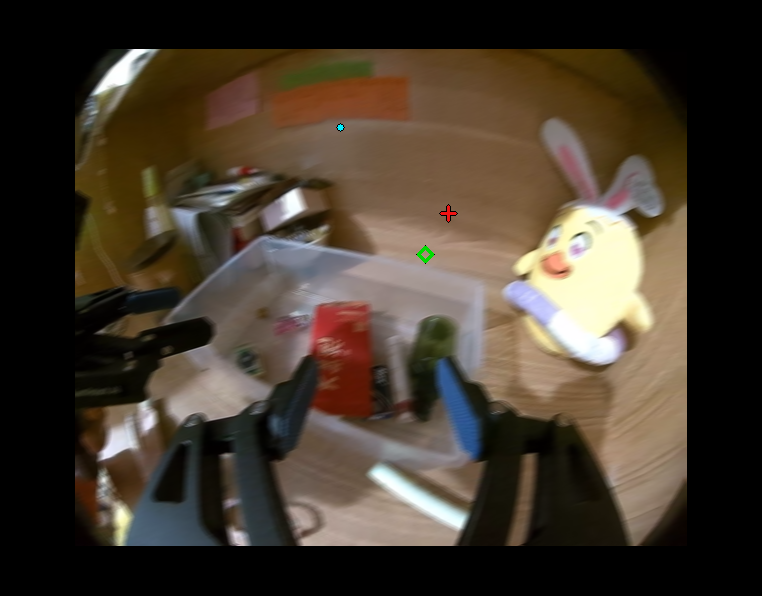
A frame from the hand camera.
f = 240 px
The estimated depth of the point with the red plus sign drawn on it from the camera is 30 centimeters.
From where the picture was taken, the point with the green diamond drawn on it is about 35 centimeters away.
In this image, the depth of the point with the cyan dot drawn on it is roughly 26 centimeters.
